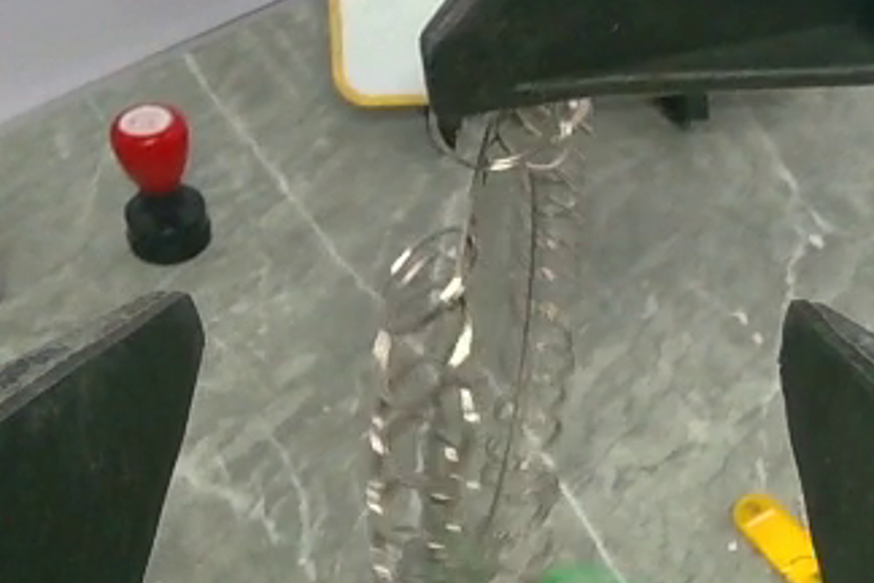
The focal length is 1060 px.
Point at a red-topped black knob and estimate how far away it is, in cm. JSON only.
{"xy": [168, 225], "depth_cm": 51.8}
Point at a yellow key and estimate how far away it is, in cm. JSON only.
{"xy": [767, 527], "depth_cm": 42.6}
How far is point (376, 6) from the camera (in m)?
0.618
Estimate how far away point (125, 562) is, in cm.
12.2
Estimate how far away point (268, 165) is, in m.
0.592
